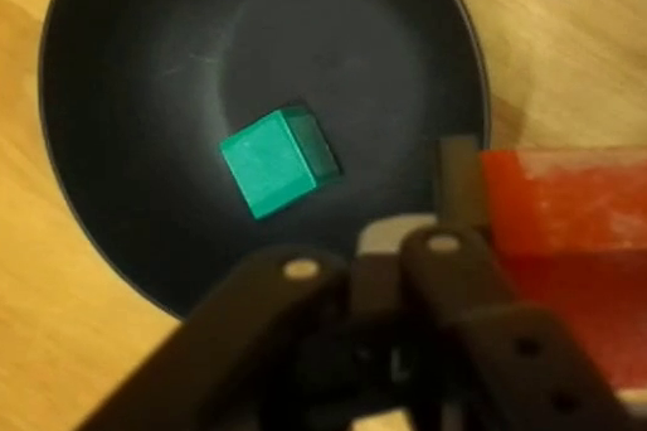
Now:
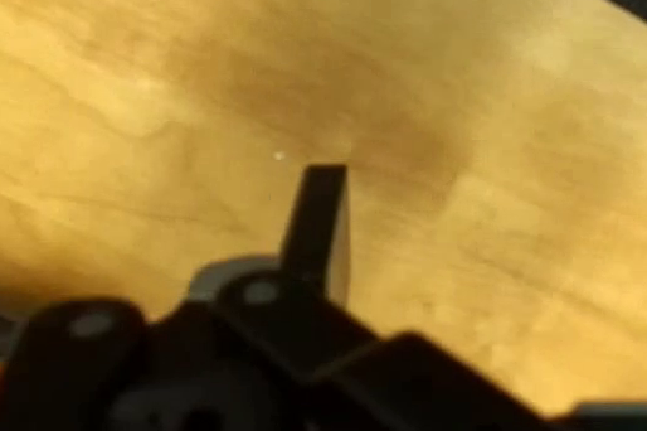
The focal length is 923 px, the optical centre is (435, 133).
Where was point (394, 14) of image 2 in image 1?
out of view
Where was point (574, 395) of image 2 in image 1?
out of view
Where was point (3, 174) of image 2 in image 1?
out of view
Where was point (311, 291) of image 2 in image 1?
on the gripper
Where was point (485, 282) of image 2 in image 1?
out of view
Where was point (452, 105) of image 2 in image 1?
out of view
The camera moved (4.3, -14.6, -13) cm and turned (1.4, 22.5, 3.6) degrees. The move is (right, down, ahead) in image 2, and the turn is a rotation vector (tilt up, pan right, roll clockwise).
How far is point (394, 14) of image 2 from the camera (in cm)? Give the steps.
In image 1: out of view, so can't triangulate
Depth by eye ≈ 45.7 cm
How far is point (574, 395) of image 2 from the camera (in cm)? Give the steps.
In image 1: out of view, so can't triangulate
Depth by eye ≈ 50.5 cm
